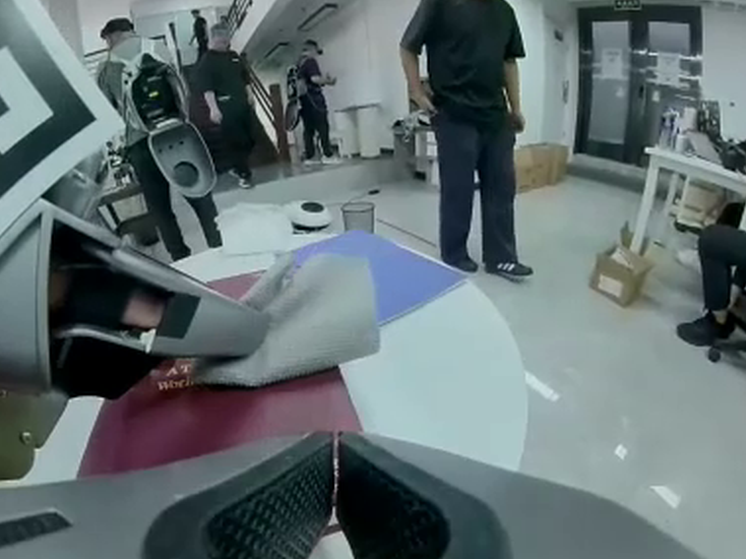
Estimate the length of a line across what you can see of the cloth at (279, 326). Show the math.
Real size ≈ 6.5 cm
Edges: (266, 272), (292, 377)
Apparent size = sqrt((292 - 266)^2 + (377 - 272)^2) = 108 px
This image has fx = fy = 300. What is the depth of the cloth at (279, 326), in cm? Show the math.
Distance = focal length * real size / apparent size = 300 * 6.5 / 108 = 18.1 cm
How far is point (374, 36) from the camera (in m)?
3.20
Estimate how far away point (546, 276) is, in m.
1.46
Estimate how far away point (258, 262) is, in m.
0.42
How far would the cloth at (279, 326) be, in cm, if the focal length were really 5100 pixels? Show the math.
Distance = focal length * real size / apparent size = 5100 * 6.5 / 108 = 306.9 cm
